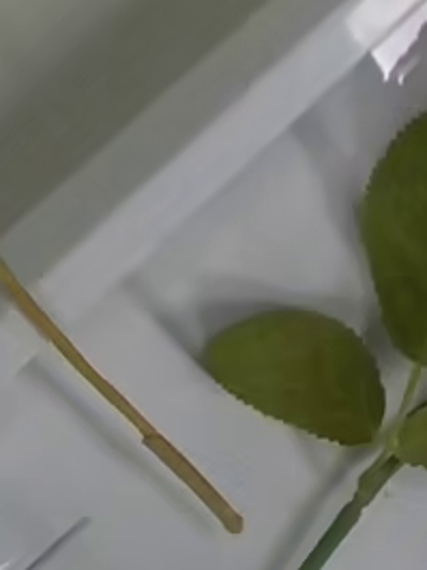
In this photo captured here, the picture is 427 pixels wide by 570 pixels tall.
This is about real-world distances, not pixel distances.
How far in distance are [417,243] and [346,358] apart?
0.118 feet

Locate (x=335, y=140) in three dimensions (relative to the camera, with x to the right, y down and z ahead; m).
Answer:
(0.030, -0.036, 0.208)

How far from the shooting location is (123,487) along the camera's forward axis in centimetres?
22.4

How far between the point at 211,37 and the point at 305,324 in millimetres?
73

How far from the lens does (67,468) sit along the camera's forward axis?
21.7 cm

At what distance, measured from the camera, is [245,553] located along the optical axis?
247 mm

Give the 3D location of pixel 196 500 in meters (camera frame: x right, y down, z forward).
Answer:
(-0.005, 0.059, 0.234)

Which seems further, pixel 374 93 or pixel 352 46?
pixel 374 93

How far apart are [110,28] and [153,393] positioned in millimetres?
91

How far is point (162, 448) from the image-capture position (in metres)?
0.22

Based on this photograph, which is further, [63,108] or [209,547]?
[209,547]

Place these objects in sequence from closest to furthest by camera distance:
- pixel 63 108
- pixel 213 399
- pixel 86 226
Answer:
pixel 86 226 < pixel 63 108 < pixel 213 399

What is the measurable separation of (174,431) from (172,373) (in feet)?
0.06

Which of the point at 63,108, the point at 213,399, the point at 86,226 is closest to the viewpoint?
the point at 86,226

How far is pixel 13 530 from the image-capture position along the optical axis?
21.9cm

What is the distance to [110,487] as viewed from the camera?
0.22 meters

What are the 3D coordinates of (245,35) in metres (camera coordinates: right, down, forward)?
(0.007, -0.052, 0.173)

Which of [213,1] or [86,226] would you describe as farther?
[213,1]

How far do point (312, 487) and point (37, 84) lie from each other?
0.14 metres

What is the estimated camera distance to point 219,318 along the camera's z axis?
0.21 m

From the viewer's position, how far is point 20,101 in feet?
0.61

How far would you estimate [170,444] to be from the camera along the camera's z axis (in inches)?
8.82

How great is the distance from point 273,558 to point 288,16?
0.518 feet
